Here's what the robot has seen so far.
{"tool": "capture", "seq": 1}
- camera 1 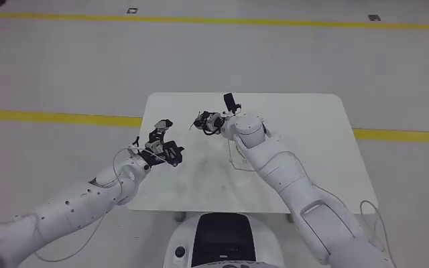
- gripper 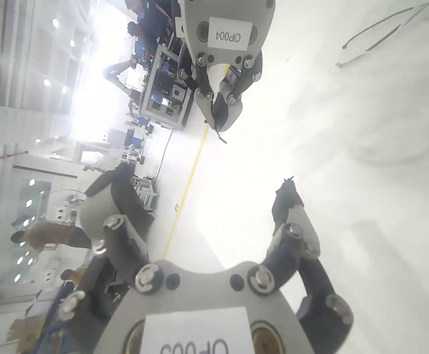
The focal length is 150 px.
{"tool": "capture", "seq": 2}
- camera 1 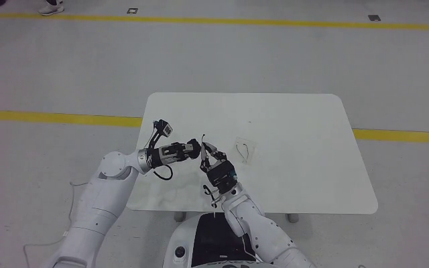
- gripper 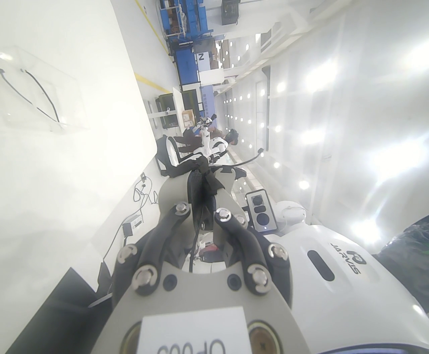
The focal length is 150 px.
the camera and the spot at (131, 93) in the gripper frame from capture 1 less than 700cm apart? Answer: yes
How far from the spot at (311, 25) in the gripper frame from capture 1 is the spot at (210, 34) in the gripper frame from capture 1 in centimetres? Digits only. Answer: 36
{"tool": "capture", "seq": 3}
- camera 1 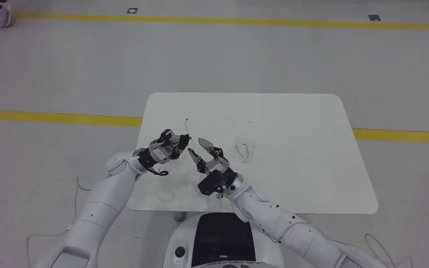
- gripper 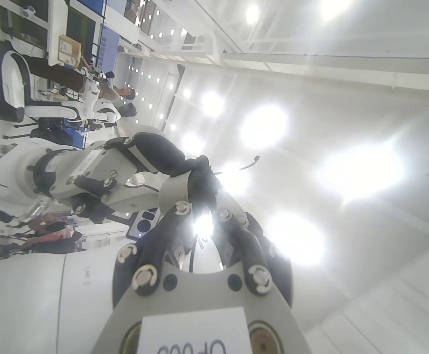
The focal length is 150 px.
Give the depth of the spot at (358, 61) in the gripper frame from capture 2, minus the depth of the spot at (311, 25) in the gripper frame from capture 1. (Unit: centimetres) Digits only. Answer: 266
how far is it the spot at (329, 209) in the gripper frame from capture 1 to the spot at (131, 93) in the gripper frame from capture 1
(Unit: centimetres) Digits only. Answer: 372
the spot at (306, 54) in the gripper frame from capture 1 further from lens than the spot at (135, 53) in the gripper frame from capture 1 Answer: no
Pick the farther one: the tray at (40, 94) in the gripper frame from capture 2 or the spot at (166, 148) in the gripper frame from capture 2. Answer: spot at (166, 148) in the gripper frame from capture 2
